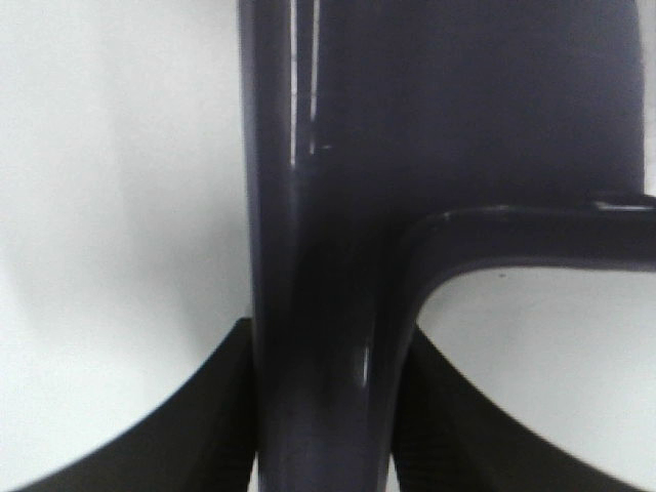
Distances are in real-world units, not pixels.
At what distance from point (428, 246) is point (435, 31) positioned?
0.046 m

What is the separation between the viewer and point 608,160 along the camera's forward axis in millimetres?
109

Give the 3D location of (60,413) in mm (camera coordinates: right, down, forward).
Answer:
(-72, 52, 139)

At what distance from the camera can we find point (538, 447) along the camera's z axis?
0.071 metres

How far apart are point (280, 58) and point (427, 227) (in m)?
0.048

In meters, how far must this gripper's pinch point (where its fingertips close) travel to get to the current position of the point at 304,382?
0.011

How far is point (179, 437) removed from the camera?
71 mm

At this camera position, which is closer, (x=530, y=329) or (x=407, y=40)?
(x=407, y=40)

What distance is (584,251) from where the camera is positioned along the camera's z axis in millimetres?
117

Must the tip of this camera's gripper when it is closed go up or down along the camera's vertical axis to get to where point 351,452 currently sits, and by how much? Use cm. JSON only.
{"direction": "down", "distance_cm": 2.9}

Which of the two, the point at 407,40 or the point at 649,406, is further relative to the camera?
the point at 649,406

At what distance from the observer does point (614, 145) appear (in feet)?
0.355

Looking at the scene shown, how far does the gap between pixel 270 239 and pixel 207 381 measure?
1.44 inches

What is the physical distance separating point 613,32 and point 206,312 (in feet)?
0.349

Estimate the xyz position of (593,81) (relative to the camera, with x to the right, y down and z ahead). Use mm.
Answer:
(54, -29, 103)

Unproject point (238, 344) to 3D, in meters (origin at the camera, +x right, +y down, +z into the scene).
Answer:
(-0.017, 0.024, 0.101)

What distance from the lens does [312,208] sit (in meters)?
0.111

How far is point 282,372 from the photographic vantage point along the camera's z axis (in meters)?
0.125

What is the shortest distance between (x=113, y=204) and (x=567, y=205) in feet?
0.331

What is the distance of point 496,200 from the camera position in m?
0.112

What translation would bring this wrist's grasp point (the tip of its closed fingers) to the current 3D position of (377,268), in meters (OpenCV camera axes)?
(0.012, -0.021, -0.004)

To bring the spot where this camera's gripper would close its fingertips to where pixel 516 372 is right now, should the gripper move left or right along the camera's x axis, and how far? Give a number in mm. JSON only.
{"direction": "right", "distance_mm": 49}

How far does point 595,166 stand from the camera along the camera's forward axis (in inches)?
4.32

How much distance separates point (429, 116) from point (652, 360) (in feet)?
0.281
